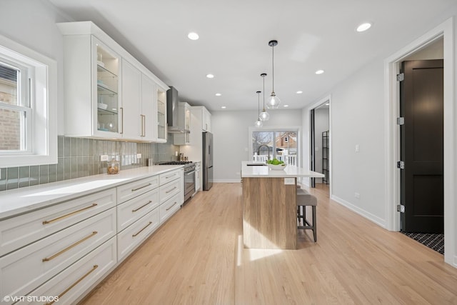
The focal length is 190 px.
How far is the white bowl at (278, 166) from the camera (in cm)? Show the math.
Edges: (267, 166), (286, 166)
Actual size ≈ 24.8 cm
Apparent size = 286 − 267 = 19 px
Depth = focal length × actual size ÷ apparent size = 190 × 24.8 ÷ 19 = 248.0 cm
